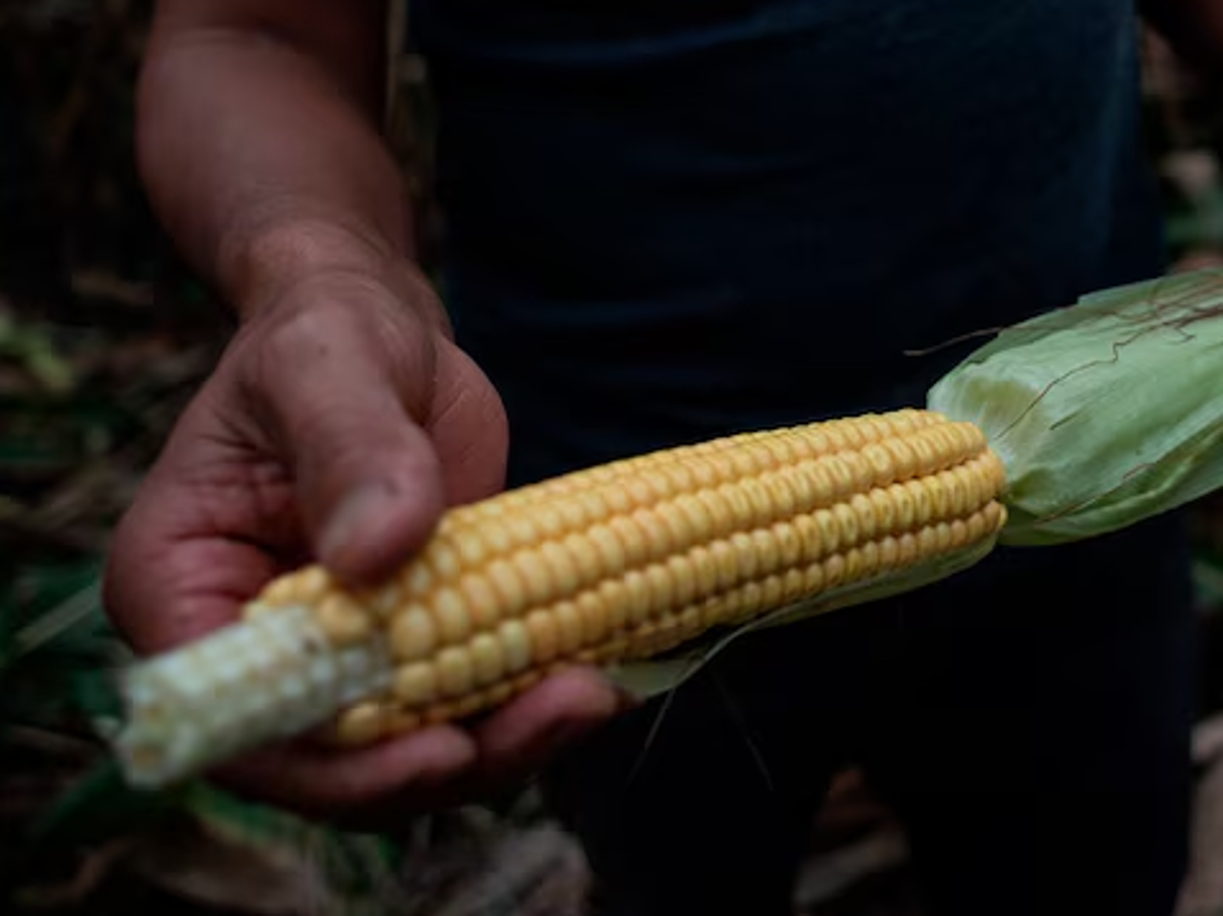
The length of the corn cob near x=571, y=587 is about 7.3 inches.
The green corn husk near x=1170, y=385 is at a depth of 22.8 inches.
